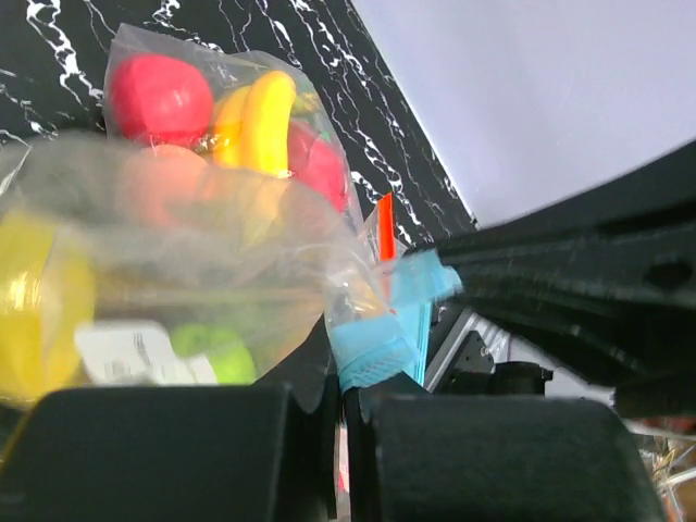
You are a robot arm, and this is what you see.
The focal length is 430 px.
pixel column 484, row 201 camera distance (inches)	28.7
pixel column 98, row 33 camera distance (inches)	14.3
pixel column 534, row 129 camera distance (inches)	24.1
